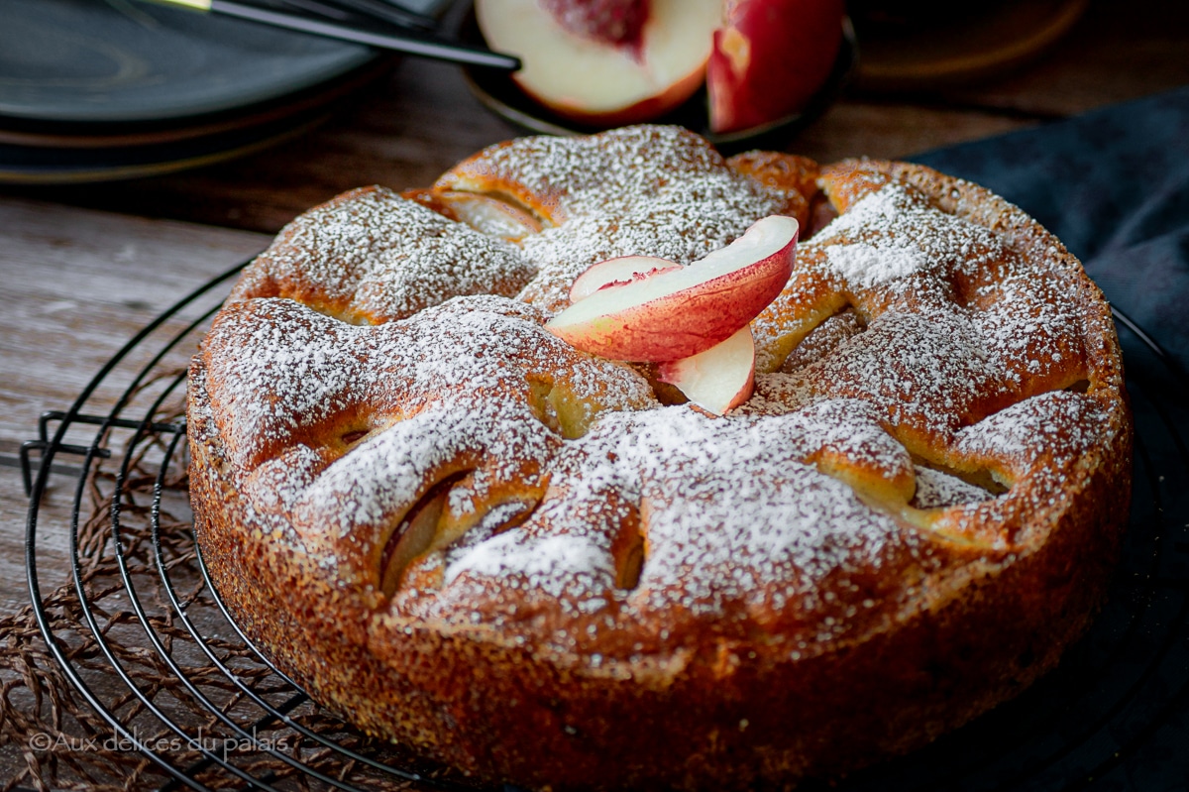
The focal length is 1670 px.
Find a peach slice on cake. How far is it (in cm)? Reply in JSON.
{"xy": [685, 301], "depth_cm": 39.7}
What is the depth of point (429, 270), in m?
0.446
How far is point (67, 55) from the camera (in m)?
0.629
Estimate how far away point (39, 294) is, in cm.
56.8
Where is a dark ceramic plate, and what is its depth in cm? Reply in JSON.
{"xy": [688, 113], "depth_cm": 61.8}
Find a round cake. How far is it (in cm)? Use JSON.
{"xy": [637, 498], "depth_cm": 38.3}
